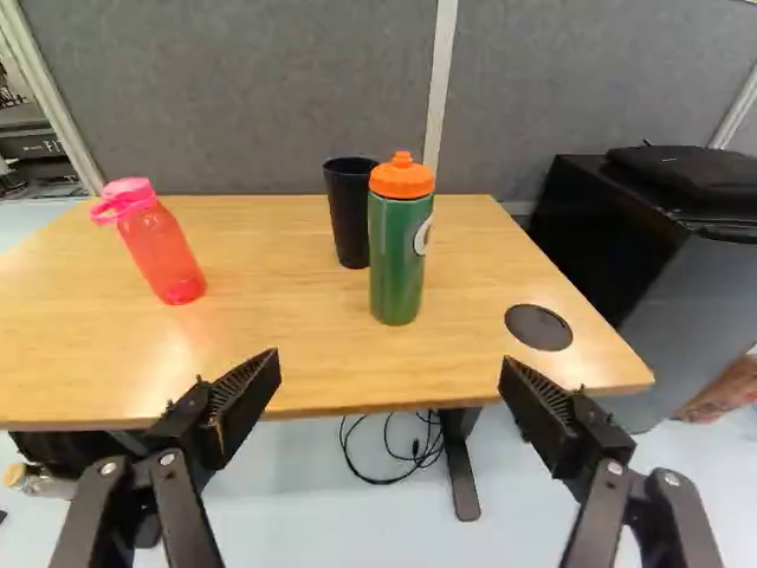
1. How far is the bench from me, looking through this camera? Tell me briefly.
Approximately 34.5 centimeters.
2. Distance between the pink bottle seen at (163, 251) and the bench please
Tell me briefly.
Roughly 22.5 centimeters.
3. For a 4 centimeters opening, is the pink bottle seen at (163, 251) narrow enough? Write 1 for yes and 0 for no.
0
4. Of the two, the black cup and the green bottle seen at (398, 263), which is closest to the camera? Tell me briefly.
The green bottle is nearer.
